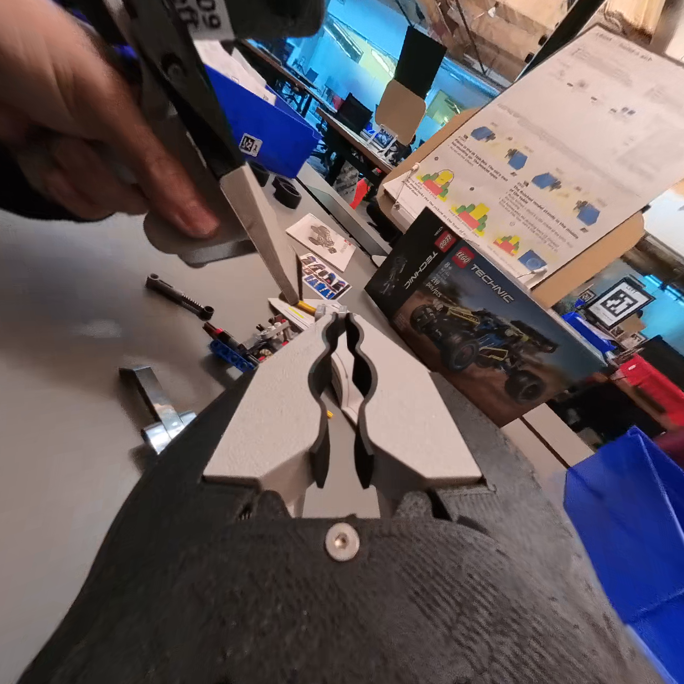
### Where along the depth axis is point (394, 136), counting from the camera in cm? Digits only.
184.3

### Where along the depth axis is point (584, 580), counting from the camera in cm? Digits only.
4.9

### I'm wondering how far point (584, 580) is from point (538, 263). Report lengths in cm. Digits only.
45.7

